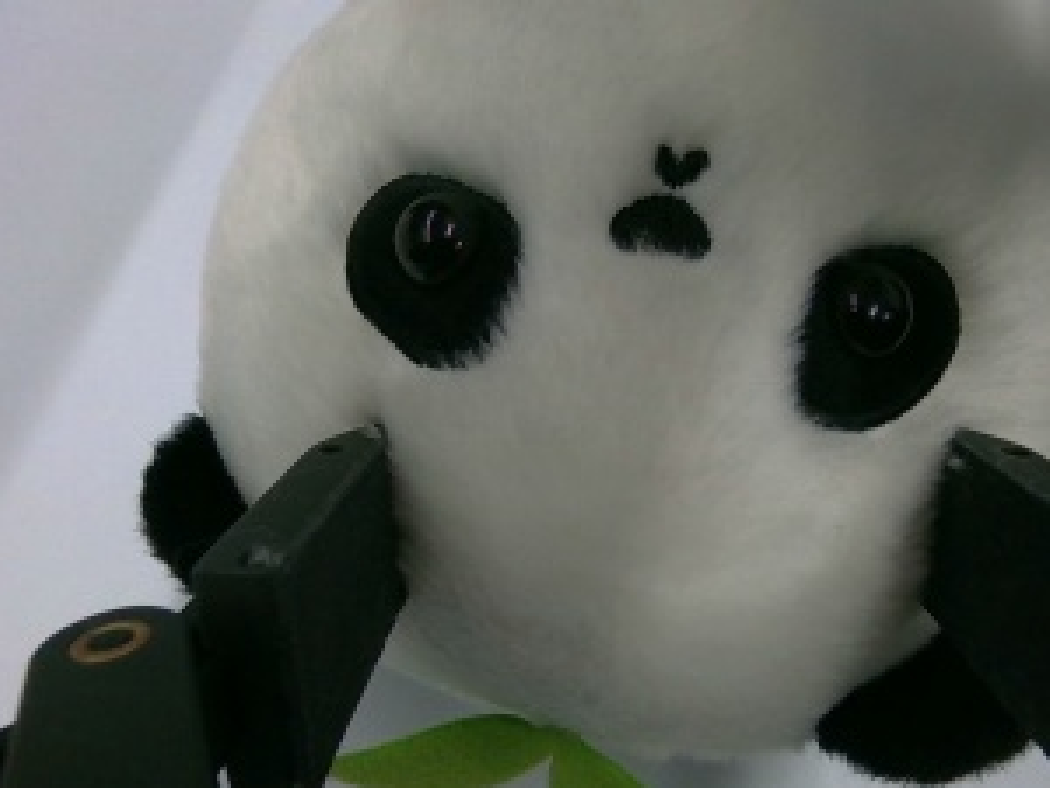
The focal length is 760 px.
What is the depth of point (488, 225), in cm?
8.5
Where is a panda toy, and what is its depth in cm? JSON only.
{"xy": [680, 250], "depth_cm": 8.1}
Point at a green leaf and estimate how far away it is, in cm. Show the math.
Pixel: (463, 758)
Edge pixels: (358, 784), (551, 735)
Size in the image = √((551 - 358)² + (784 - 735)²) = 199 px
Real size ≈ 3.9 cm
Distance = focal length × real size / size in the image = 760 × 3.9 / 199 = 14.9 cm
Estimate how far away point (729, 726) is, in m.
0.09
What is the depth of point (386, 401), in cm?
9.1
